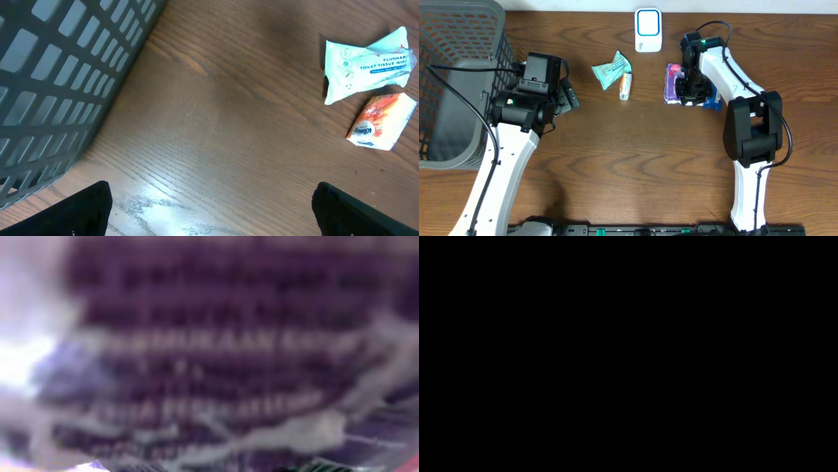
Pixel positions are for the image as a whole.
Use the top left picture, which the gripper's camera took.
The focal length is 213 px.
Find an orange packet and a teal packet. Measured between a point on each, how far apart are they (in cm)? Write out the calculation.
Orange packet: pixel (381, 121), depth ≈ 26.7 cm
Teal packet: pixel (367, 62), depth ≈ 27.5 cm
Offset across the image ≈ 7.8 cm
Depth offset = 27.5 - 26.7 = 0.8 cm
Distance = √(offset across the image² + depth offset²) = √(7.8² + 0.8²) = 7.8 cm
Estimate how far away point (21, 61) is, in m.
0.128
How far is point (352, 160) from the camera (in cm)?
30.8
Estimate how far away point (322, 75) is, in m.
0.315
